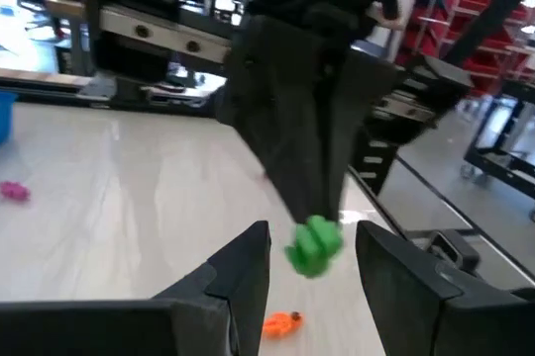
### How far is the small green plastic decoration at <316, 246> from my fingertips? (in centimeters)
1.5

